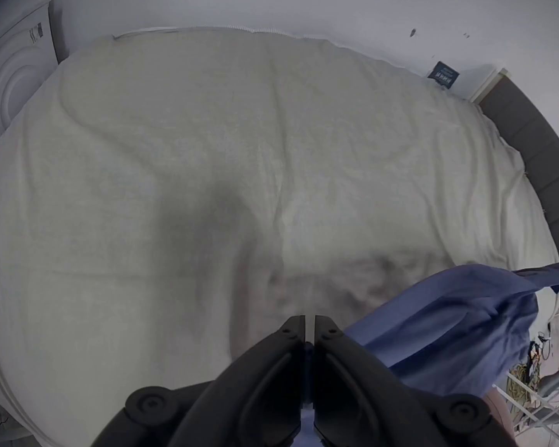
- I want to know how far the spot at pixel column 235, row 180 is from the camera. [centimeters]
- 28.5 cm
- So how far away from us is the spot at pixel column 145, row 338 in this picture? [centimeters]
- 19.0 cm
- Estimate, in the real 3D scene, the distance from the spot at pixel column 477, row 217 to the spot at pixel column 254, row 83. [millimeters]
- 577 mm
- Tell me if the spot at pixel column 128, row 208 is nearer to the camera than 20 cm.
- nope
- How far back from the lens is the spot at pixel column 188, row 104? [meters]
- 0.335 m
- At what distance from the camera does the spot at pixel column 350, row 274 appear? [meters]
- 0.257 m
